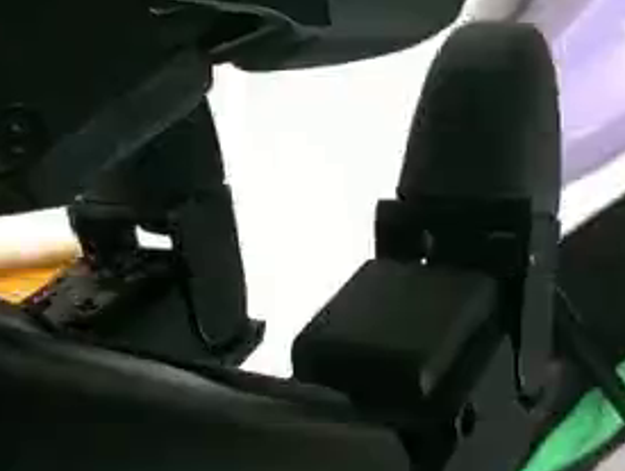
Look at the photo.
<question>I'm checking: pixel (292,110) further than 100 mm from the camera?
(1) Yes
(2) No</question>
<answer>1</answer>
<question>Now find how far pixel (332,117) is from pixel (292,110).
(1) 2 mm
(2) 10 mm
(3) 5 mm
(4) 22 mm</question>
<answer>4</answer>
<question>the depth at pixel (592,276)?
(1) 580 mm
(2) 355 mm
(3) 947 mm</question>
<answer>3</answer>
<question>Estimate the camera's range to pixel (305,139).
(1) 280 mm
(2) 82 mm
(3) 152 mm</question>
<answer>1</answer>
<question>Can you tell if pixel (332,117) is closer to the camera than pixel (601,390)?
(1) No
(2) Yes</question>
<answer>2</answer>
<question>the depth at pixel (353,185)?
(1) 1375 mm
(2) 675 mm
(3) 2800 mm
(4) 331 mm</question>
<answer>4</answer>
